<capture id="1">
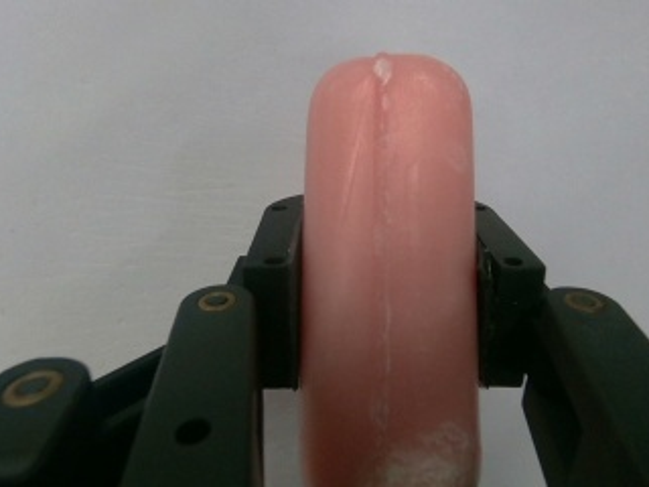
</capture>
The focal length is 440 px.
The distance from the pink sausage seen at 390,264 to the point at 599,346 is 0.033 m.
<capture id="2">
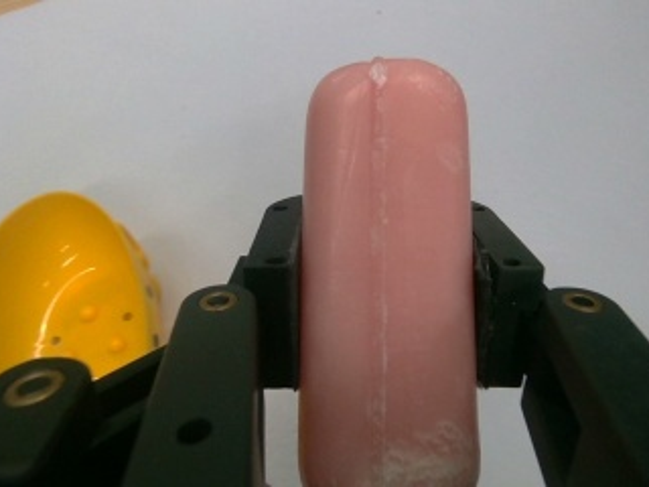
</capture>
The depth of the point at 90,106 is 0.281 m.
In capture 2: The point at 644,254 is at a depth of 0.240 m.
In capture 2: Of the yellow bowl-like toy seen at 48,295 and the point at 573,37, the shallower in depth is the yellow bowl-like toy seen at 48,295.
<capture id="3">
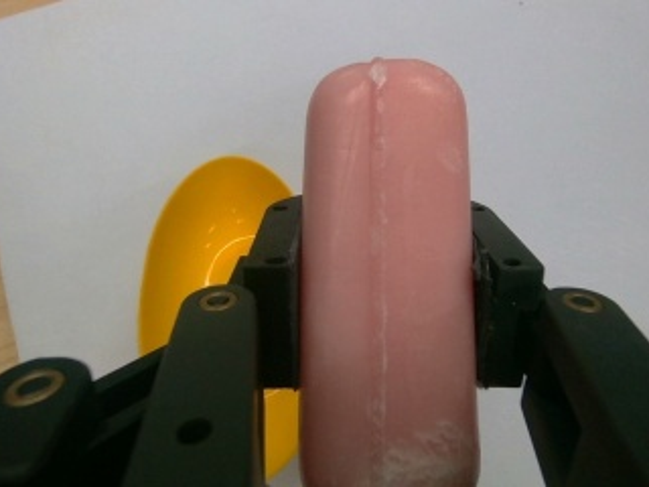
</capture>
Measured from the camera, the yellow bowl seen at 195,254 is 0.198 m away.
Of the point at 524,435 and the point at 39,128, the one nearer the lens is the point at 524,435.
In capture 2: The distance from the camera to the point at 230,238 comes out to 0.246 m.
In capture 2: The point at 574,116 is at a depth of 0.277 m.
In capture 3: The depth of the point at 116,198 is 0.250 m.
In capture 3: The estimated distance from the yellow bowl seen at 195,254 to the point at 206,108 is 0.112 m.
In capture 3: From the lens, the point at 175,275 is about 0.190 m away.
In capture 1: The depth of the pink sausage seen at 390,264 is 0.062 m.
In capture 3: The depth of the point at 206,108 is 0.269 m.
